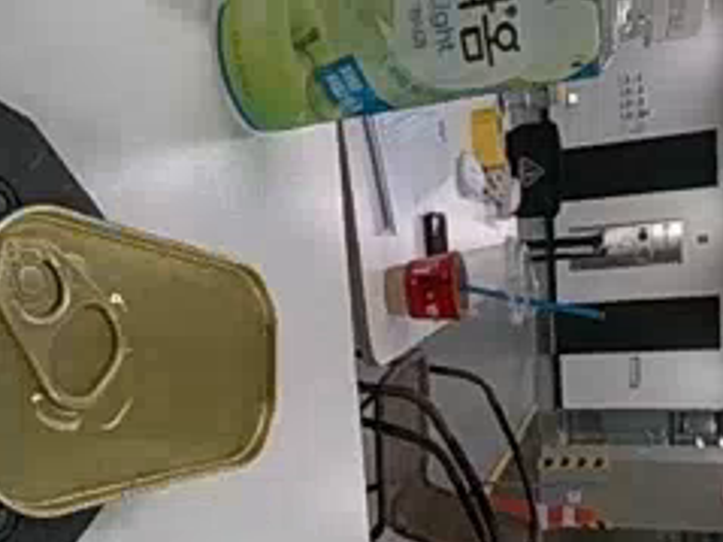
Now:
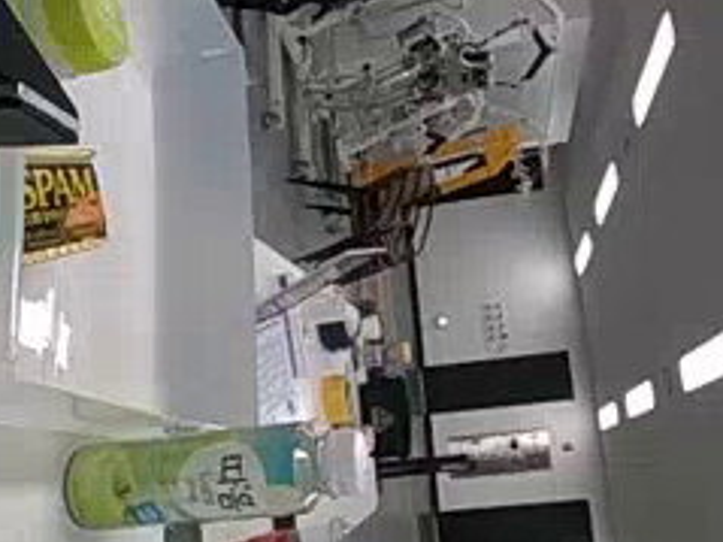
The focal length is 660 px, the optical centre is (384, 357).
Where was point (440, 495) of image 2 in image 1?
[558, 287]
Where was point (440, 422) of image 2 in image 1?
[567, 210]
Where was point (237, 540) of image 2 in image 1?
[394, 264]
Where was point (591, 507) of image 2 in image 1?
[722, 303]
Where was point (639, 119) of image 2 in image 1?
out of view
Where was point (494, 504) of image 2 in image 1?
[616, 298]
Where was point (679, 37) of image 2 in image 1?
out of view
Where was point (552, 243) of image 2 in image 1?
out of view
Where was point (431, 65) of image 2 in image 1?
out of view
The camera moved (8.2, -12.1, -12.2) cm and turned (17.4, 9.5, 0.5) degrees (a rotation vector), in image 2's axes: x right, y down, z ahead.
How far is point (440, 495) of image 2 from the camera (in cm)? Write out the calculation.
In image 1: (558, 287)
Lens distortion: small
Corrected for the turn = (558, 287) rotated by (-17.4, -9.5, -0.5) degrees = (446, 488)
Parallax in y = 488 - 495 = -7 px, too small to triangulate
Depth by eye ~ 864.5 cm
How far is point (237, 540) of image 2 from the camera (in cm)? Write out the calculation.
In image 1: (394, 264)
Lens distortion: small
Corrected for the turn = (394, 264) rotated by (-17.4, -9.5, -0.5) degrees = (283, 467)
Parallax in y = 467 - 540 = -73 px
Pixels from centre = 467 - 357 = 110 px
Depth = (focal length * move down - pixels from centre * move ahead) / parallax = (660 * (-12.1) - 110 * (-12.2)) / (-73) = (-7986 - (-1342)) / (-73) = -6644 / (-73) = 91.0 cm
